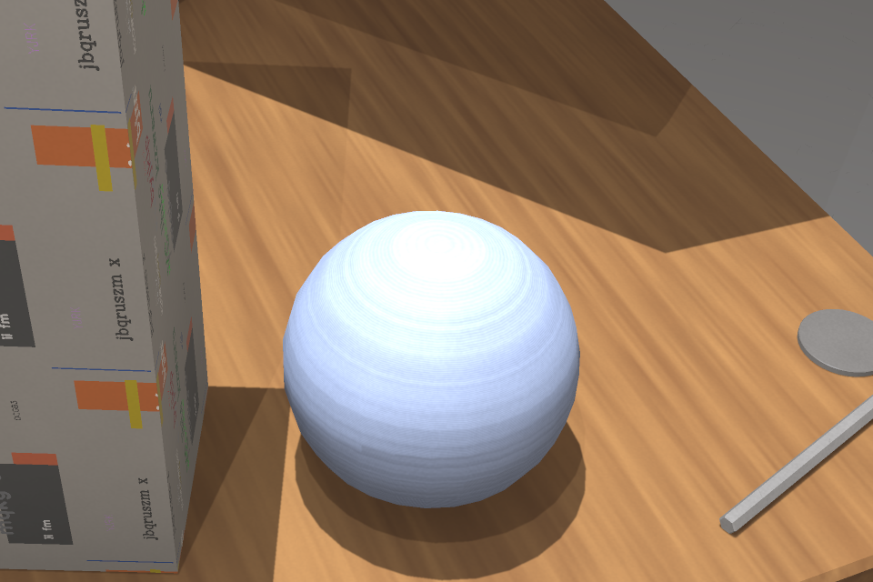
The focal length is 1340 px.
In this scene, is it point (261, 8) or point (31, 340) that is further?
point (261, 8)

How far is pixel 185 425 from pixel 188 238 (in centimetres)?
4.2

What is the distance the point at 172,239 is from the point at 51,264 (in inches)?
1.45

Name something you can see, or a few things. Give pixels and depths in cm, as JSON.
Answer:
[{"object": "ball", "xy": [431, 359], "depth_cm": 26.9}]

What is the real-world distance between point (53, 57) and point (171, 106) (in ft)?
0.177

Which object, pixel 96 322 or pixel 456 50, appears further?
pixel 456 50

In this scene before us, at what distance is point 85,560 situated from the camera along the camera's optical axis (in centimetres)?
29.1

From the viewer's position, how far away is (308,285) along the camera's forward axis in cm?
29.0

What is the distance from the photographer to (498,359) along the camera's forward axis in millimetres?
272

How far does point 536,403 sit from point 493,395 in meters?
0.011

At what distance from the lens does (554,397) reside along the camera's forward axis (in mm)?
283

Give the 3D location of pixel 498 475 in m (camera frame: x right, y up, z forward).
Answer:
(0.013, -0.039, 0.284)

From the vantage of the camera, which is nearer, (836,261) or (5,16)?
(5,16)

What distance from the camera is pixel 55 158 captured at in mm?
222

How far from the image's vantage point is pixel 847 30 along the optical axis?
2006 mm

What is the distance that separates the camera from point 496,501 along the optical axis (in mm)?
316

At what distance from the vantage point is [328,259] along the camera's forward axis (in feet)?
0.955

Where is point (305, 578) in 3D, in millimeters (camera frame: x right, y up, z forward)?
(-29, -63, 296)
